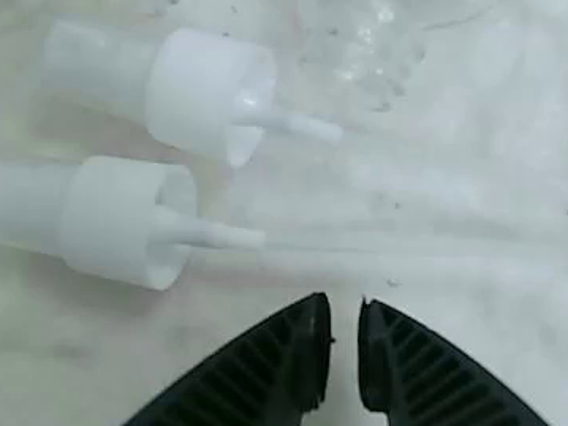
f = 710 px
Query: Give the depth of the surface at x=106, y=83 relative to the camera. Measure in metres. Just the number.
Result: 0.136
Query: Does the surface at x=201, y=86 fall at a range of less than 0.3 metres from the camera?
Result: yes
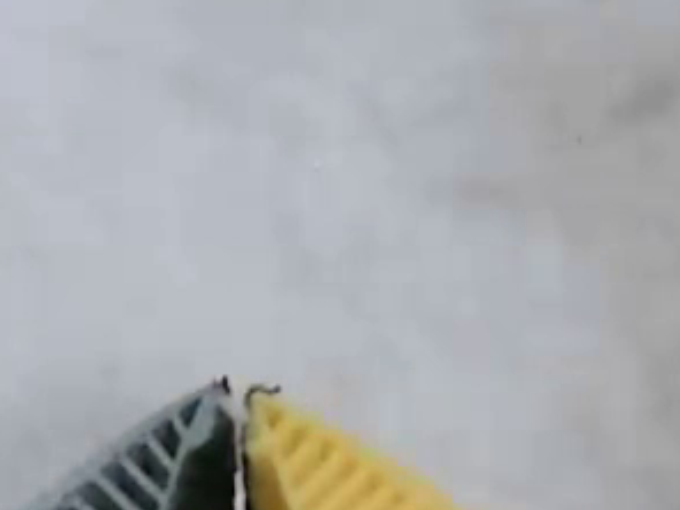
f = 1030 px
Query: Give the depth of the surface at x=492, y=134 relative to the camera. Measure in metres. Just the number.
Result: 0.191
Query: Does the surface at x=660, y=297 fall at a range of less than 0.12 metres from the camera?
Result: no
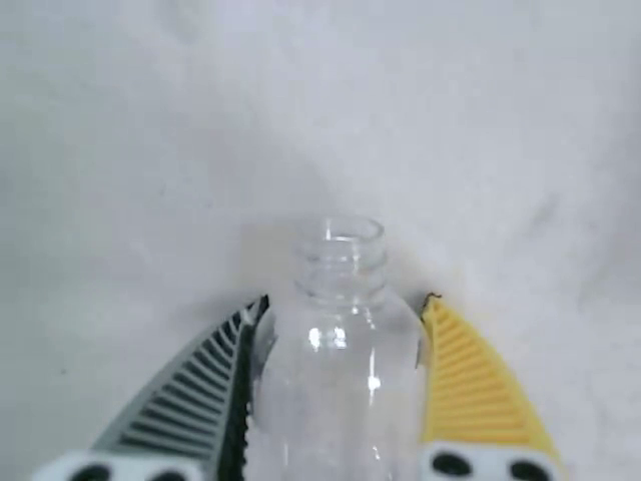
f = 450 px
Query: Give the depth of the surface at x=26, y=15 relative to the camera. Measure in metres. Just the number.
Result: 0.111
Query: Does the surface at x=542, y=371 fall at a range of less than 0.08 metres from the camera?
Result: no
